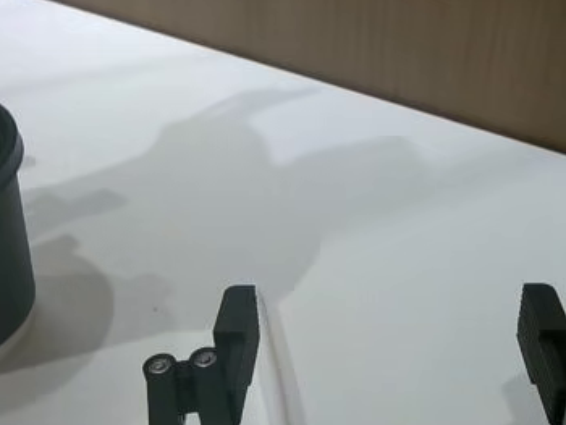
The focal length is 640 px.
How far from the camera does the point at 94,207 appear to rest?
363 millimetres

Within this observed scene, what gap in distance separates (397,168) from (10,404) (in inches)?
9.26

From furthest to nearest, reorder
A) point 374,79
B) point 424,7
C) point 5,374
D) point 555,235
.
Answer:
point 374,79 → point 424,7 → point 555,235 → point 5,374

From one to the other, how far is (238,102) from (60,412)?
0.24 m

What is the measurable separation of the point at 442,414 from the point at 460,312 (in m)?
0.06

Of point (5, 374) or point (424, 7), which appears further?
point (424, 7)

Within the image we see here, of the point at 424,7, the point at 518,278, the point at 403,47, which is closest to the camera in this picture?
the point at 518,278

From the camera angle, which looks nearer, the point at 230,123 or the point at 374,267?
the point at 374,267

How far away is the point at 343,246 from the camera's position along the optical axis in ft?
1.10

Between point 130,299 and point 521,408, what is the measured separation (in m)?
0.18

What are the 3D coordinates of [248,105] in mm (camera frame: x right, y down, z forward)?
(-23, -74, 441)

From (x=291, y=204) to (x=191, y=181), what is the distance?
62 mm

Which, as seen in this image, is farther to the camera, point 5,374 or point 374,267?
point 374,267

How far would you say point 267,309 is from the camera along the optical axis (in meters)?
0.30

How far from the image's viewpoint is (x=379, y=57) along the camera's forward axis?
0.43 m

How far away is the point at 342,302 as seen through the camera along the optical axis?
307mm

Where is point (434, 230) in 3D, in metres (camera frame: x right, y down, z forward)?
(0.083, 0.010, 0.344)

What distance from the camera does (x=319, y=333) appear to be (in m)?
0.29

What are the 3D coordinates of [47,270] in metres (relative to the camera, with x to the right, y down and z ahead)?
(-0.114, 0.028, 0.327)

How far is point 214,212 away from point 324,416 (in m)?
0.14

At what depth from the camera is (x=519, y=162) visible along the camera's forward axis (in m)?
0.39

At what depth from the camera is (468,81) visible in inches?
15.89

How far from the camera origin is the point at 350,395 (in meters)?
0.27
